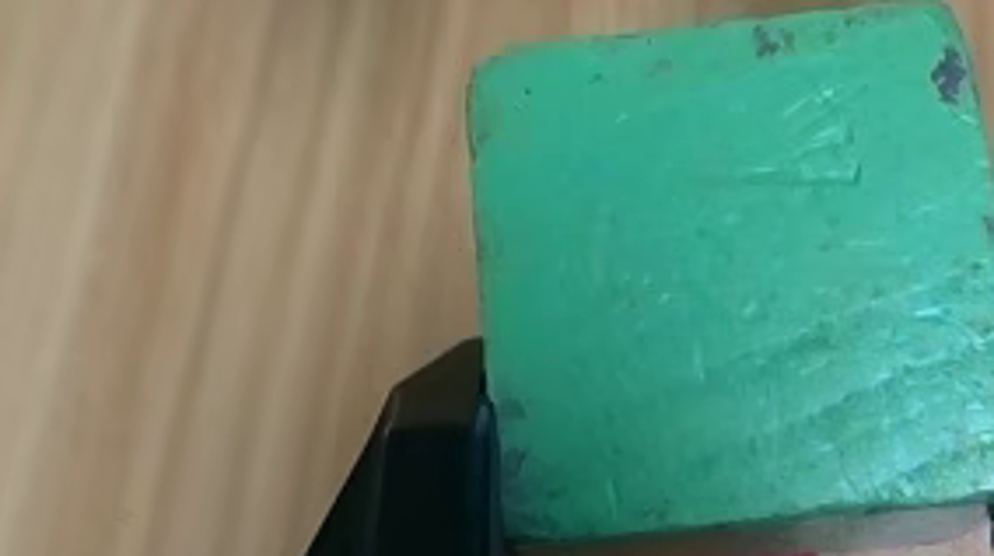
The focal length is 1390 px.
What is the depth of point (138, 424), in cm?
22.9
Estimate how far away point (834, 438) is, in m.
0.103
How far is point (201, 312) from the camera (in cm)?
23.6
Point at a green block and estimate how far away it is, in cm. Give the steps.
Position in the image: (750, 309)
Edge pixels: (717, 26), (778, 551)
Size in the image = √((778 − 717)² + (551 − 26)²) = 529 px
True size ≈ 4.2 cm
Depth = focal length × true size / size in the image = 1390 × 4.2 / 529 = 11.0 cm
